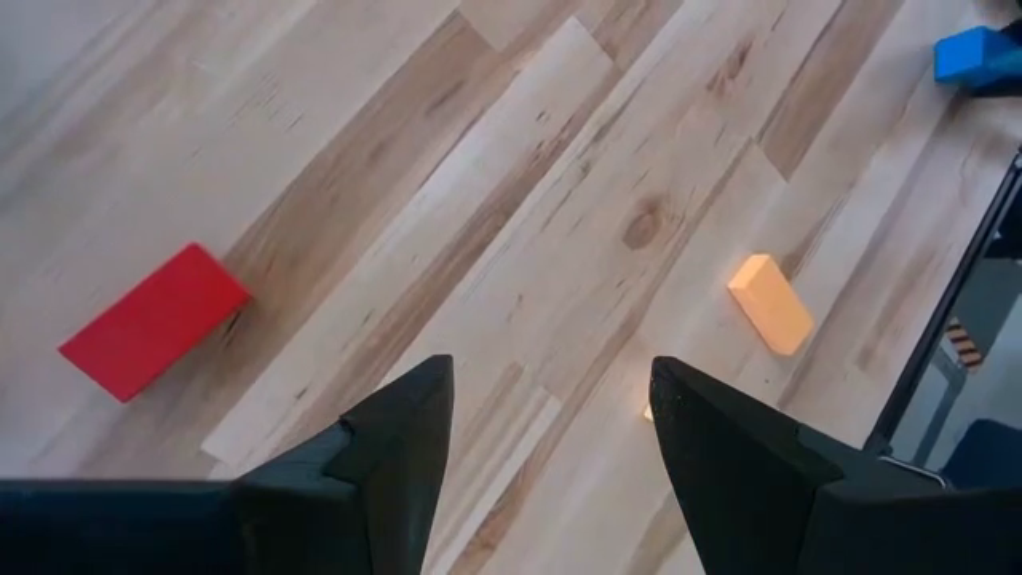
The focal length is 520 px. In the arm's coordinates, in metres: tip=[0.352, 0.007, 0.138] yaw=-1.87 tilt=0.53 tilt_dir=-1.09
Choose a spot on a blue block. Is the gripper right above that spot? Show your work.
Blue block: pixel (978, 58)
Spot straight below the gripper: (417, 336)
Error right in the image: about 0.390 m
Error up in the image: about 0.190 m
Image right, in the arm's axes = (cos(yaw), sin(yaw)) = (cos(-1.87), sin(-1.87)) = (-0.295, -0.956)
Image up, in the arm's axes = (-sin(yaw), cos(yaw)) = (0.956, -0.295)
Move = error right * image right + error up * image up = 0.390 * (-0.295, -0.956) + 0.190 * (0.956, -0.295) = (0.067, -0.429) m
New position = tip + move = (0.352, 0.007) + (0.067, -0.429) = (0.419, -0.422) m
Length of the move = sqrt(0.067^2 + (-0.429)^2) = 0.434 m
Lined up (within 0.02 m)? 0.434 >= 0.02, so no
